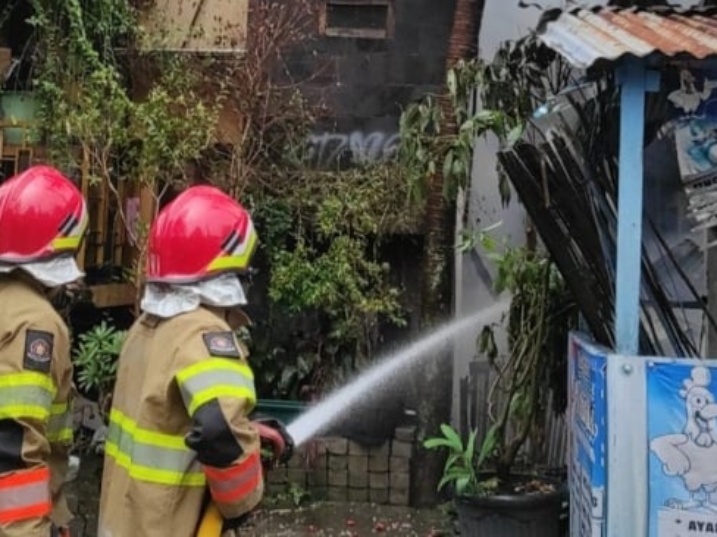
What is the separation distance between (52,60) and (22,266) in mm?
4583

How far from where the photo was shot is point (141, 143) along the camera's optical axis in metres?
6.44

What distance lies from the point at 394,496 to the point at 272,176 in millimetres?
2756

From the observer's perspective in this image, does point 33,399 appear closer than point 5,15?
Yes

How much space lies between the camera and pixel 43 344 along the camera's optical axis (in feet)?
9.15

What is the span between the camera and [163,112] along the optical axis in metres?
6.36

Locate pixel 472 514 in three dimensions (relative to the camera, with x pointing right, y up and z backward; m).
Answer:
(0.68, -1.46, -5.16)

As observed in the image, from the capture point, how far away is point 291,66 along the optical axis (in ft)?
24.8

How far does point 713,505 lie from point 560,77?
9.16ft

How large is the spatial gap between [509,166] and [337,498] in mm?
3301

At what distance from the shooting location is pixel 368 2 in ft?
24.9

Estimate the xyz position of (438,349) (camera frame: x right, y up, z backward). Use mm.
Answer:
(632, -643, -6840)

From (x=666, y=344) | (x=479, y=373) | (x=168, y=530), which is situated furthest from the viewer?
(x=479, y=373)

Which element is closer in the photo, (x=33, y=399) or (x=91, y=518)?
(x=33, y=399)

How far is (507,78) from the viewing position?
18.5 ft

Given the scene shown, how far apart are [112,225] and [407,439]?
3.41m

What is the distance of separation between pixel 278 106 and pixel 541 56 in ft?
8.45

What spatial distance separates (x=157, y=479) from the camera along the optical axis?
8.77ft

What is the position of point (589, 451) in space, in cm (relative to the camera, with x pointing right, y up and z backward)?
(113, -90, -425)

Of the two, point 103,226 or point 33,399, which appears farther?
point 103,226

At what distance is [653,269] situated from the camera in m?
4.79

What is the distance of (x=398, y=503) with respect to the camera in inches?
259

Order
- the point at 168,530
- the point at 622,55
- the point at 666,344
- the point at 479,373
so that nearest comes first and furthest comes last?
the point at 168,530
the point at 622,55
the point at 666,344
the point at 479,373
